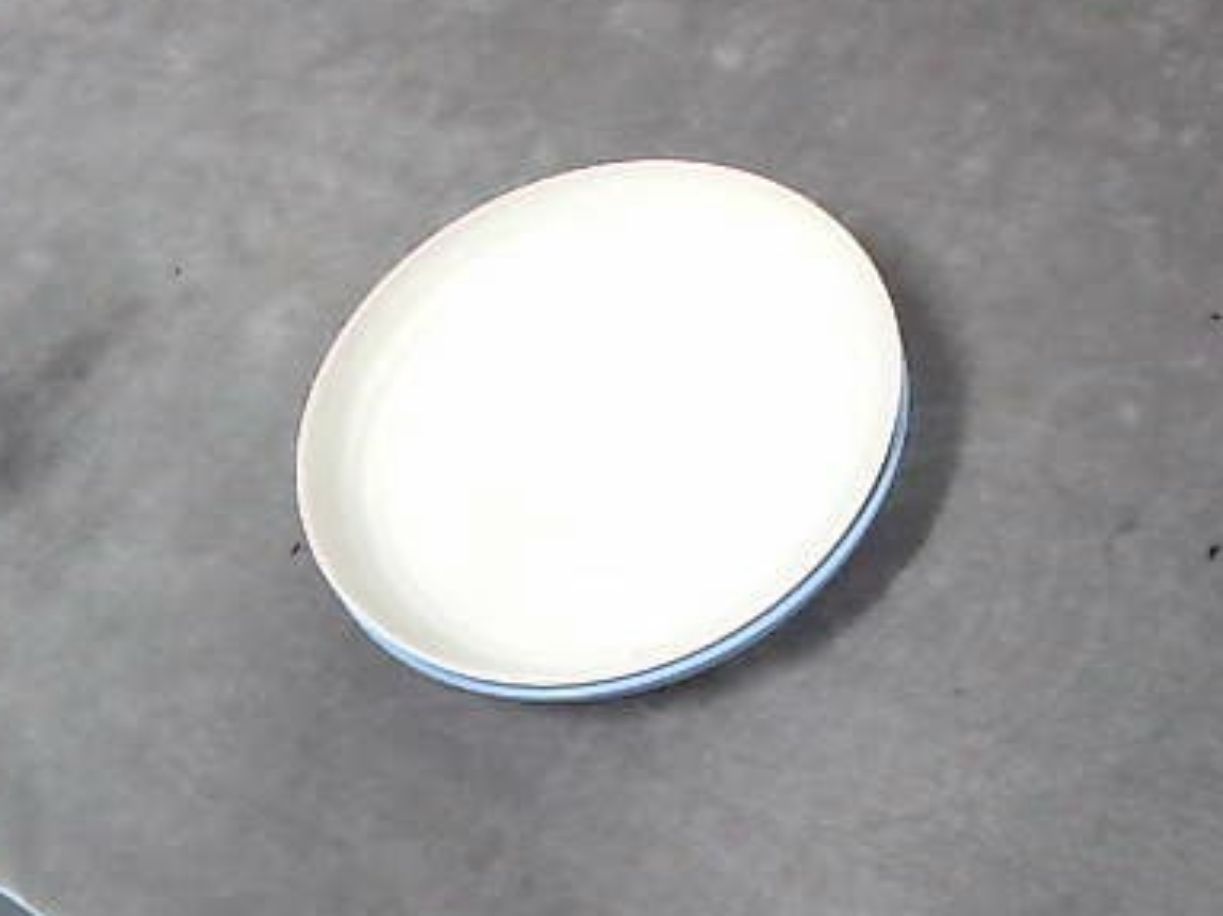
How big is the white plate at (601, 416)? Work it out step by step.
Physical span ≈ 20.0 cm
Edges: (320, 575), (888, 291)
Apparent span = √((888 - 320)² + (575 - 291)²) = 635 px
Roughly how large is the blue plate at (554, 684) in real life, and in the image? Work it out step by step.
Physical span ≈ 20.0 cm
Edges: (320, 574), (888, 290)
Apparent span = √((888 - 320)² + (574 - 290)²) = 635 px
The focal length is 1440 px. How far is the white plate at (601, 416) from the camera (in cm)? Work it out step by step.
Distance = focal length · physical span / apparent span = 1440 · 20.0 / 635 = 45.4 cm
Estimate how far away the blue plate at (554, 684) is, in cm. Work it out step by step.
Distance = focal length · physical span / apparent span = 1440 · 20.0 / 635 = 45.4 cm
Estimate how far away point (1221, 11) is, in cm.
51.1
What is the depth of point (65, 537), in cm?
55.4
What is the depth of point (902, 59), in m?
0.55
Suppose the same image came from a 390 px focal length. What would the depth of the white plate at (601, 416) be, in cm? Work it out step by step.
Distance = focal length · physical span / apparent span = 390 · 20.0 / 635 = 12.3 cm
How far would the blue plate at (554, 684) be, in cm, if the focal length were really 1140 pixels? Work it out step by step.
Distance = focal length · physical span / apparent span = 1140 · 20.0 / 635 = 35.9 cm
